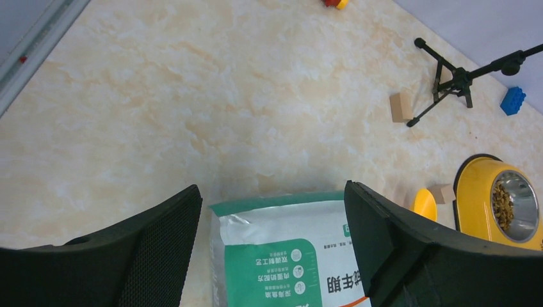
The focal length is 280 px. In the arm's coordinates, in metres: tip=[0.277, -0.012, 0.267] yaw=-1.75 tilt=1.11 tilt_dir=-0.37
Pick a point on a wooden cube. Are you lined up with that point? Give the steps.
Wooden cube: pixel (400, 103)
Where the gripper would land if lowered vertically: (218, 201)
Error right in the image ≈ 0.325 m
Error up in the image ≈ 0.182 m
Image right, in the arm's axes = (cos(yaw), sin(yaw)) = (cos(-1.75), sin(-1.75)) = (-0.178, -0.984)
Image up, in the arm's axes = (-sin(yaw), cos(yaw)) = (0.984, -0.178)
Move = error right · image right + error up · image up = 0.325 · (-0.178, -0.984) + 0.182 · (0.984, -0.178) = (0.121, -0.352) m
New position = tip + move = (0.277, -0.012) + (0.121, -0.352) = (0.398, -0.364) m
Distance to move = √(0.121² + (-0.352)²) = 0.372 m
Lined up (within 0.02 m)? 0.372 ≥ 0.02, so no
